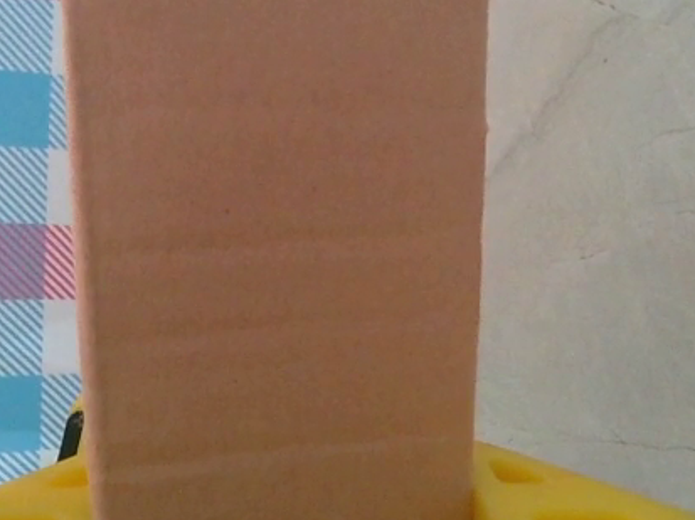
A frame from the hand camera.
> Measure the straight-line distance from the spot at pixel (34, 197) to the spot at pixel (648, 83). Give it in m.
about 0.653 meters
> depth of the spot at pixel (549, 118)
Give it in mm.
about 333 millimeters
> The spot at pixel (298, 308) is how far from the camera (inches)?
about 2.7 inches
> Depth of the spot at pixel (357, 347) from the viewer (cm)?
about 7.0 centimeters
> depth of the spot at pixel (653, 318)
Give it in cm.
about 27.8 centimeters
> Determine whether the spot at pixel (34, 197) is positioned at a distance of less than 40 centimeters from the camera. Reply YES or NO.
NO
